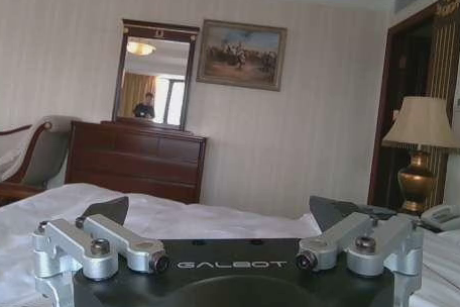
**Question:** Looking at the picture, what's the actual width of the framed painting near (242,55)?
[a] 0.77m
[b] 0.48m
[c] 0.30m
**Answer:** [a]

